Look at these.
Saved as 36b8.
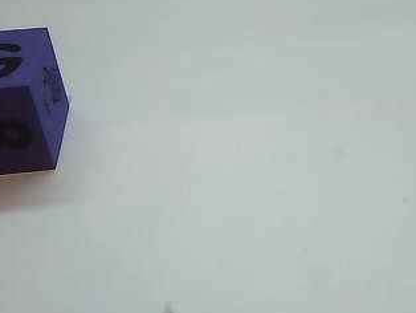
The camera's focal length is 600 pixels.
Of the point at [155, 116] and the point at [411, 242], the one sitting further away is the point at [155, 116].
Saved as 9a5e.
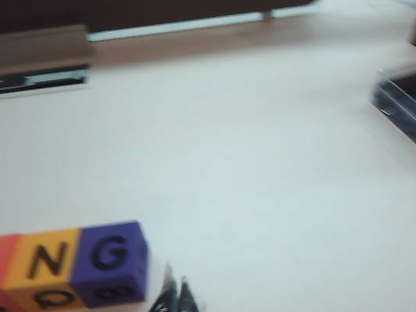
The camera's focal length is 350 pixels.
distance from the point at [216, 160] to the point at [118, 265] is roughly 18 centimeters
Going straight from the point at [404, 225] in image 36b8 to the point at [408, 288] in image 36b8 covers 3 centimeters.
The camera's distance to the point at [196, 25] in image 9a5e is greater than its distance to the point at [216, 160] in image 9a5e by 26 centimeters.
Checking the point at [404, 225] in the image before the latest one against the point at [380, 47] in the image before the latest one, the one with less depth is the point at [404, 225] in the image before the latest one.
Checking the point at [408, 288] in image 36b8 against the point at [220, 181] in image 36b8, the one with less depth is the point at [408, 288] in image 36b8.
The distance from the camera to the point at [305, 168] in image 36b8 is 29 centimeters.
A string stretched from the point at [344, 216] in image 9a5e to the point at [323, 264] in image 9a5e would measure 6 centimeters.
